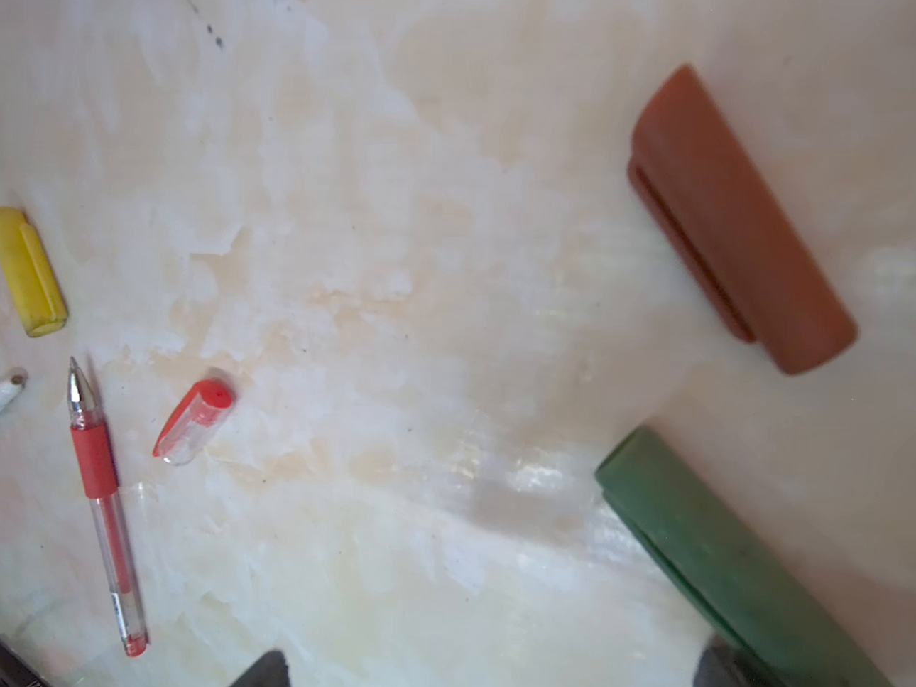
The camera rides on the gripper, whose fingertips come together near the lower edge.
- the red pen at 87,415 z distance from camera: 18.3 cm
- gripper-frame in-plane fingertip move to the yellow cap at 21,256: left by 17.1 cm and up by 5.7 cm
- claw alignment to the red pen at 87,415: left by 15.7 cm and up by 0.3 cm
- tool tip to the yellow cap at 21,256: 21.2 cm
